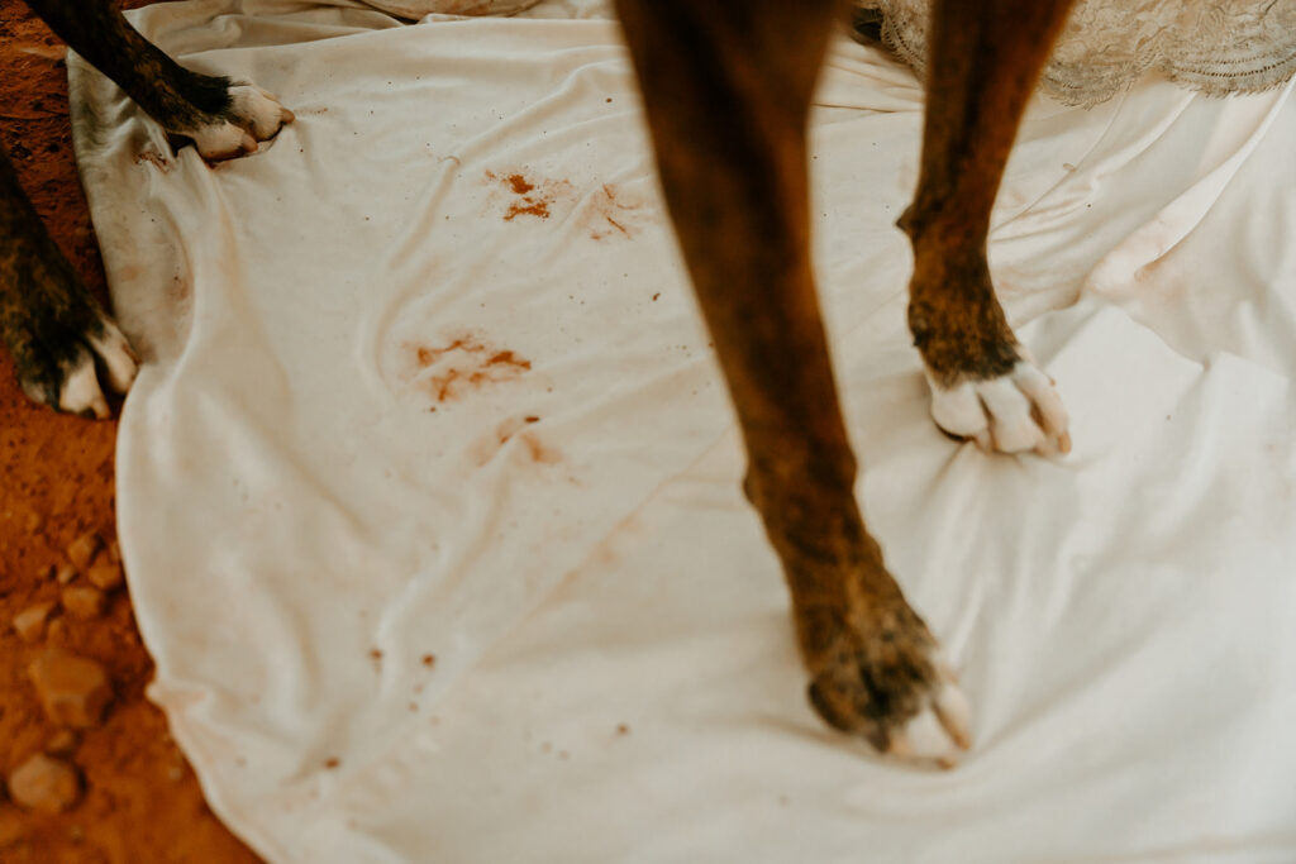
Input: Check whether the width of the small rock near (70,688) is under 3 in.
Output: Yes
